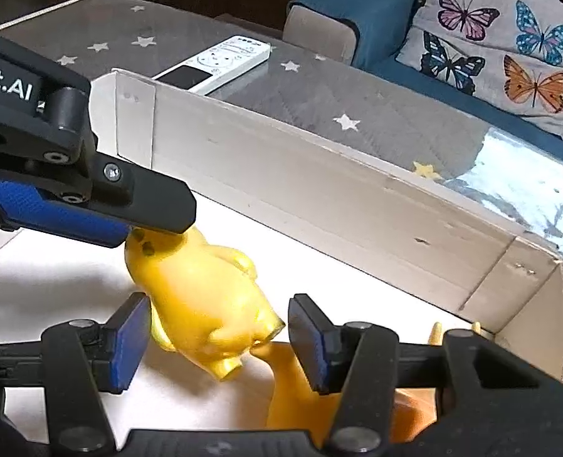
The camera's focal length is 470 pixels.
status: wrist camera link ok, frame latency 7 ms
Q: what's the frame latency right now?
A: The frame latency is 7 ms.
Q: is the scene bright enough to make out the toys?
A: Yes, the scene is well lit and the toys show up clearly.
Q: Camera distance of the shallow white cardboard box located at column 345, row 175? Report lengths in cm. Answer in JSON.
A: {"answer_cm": 23.7}
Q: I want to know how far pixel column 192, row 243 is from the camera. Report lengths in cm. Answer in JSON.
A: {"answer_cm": 15.0}
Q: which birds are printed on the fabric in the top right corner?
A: They aren't birds, the fabric has butterflies printed on it.
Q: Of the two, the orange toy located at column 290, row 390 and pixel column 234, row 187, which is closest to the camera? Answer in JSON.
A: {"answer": "orange toy located at column 290, row 390"}
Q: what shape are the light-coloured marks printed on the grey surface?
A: Five-pointed stars
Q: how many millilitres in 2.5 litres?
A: 2500 ml
